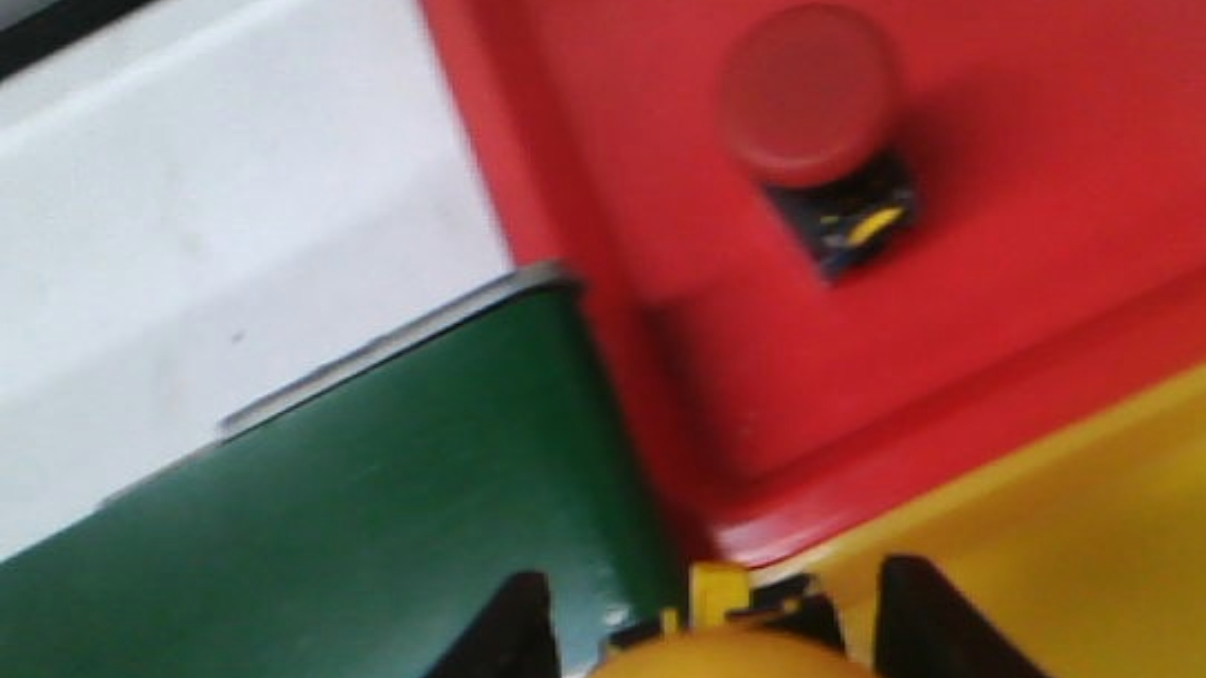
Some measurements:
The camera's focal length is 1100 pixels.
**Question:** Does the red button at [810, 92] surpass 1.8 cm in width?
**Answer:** yes

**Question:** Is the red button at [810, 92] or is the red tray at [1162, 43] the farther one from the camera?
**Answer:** red tray

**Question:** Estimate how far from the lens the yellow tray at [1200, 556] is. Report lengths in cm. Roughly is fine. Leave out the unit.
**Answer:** 26

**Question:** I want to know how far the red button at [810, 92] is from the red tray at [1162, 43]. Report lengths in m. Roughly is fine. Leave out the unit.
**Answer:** 0.12

